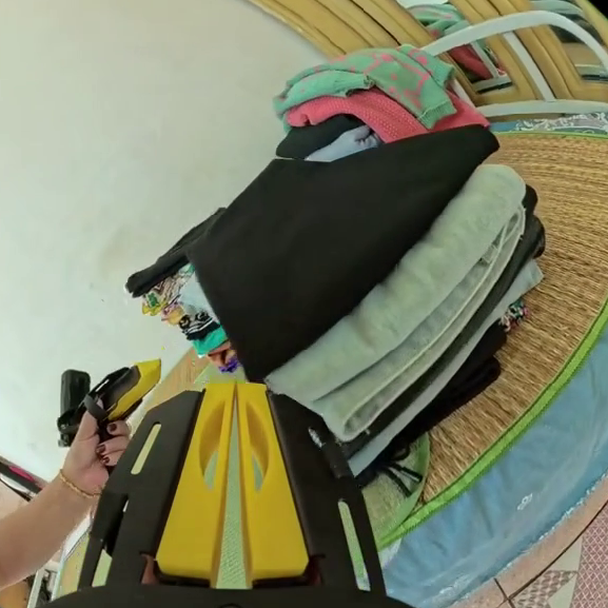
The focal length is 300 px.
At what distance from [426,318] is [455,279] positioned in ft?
0.128

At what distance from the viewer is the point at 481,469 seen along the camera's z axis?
0.788 ft

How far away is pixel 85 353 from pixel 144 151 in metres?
0.865

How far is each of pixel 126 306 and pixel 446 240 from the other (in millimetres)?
1151

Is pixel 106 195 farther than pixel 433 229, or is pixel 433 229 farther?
pixel 106 195

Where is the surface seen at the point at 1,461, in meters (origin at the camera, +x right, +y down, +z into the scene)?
(-1.891, 0.854, 1.010)

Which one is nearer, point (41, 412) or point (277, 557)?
point (277, 557)

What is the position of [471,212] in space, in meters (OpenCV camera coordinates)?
(0.136, -0.080, 0.227)

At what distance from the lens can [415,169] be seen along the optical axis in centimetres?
26.8

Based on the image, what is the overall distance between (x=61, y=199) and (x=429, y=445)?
127.9cm

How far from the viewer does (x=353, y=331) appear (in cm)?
23.4

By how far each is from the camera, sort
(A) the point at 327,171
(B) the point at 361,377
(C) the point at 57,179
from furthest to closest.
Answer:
1. (C) the point at 57,179
2. (A) the point at 327,171
3. (B) the point at 361,377

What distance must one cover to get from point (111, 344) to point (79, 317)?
180 mm

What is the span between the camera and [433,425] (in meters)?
0.301

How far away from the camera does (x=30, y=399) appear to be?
0.999 m

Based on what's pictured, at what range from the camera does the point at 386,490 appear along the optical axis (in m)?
0.274

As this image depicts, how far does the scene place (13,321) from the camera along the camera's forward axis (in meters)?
0.879

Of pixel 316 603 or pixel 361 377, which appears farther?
pixel 361 377

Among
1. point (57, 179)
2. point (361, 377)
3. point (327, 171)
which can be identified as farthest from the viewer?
point (57, 179)

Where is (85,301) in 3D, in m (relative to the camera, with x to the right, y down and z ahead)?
(-0.852, -0.060, 0.984)

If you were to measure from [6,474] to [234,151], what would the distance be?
7.263 feet

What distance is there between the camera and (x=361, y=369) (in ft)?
0.726

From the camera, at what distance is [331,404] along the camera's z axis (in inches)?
8.56
